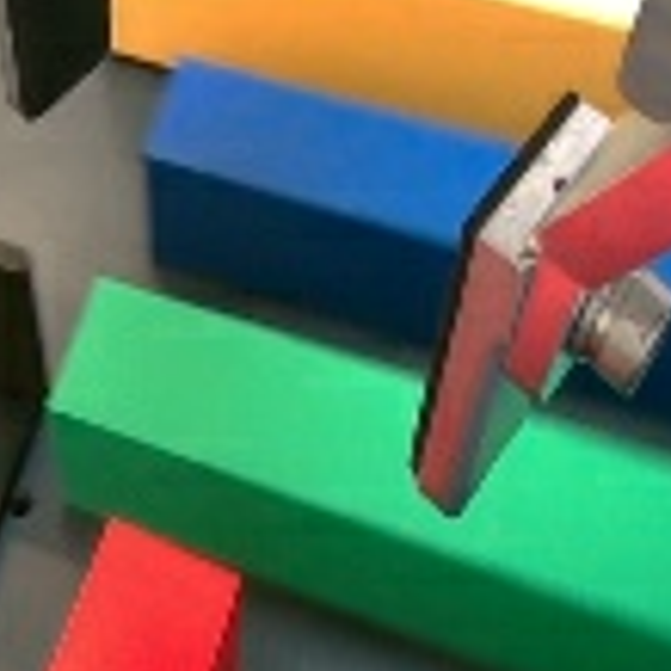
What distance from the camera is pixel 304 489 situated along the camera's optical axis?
0.802 ft

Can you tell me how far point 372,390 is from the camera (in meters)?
0.262

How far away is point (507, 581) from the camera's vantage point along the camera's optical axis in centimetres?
24.1

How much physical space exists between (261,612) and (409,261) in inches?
3.58

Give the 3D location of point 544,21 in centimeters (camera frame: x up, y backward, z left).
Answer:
(7.4, -32.2, -6.4)

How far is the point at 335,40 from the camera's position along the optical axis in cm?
34.3

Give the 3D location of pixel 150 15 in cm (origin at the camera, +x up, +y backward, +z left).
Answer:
(8.8, -35.3, 6.8)

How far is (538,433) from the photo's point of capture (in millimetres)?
261

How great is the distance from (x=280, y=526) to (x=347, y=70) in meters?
0.146

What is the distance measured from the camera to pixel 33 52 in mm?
159

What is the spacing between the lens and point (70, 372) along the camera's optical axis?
253 mm

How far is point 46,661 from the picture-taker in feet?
0.823

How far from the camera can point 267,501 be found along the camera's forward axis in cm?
24.7

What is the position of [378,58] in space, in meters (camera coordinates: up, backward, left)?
(0.071, -0.343, -0.014)

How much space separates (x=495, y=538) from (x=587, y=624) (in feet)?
0.090

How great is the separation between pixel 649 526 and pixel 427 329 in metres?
0.087

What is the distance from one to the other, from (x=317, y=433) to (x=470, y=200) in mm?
81

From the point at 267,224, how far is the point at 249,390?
0.058 metres
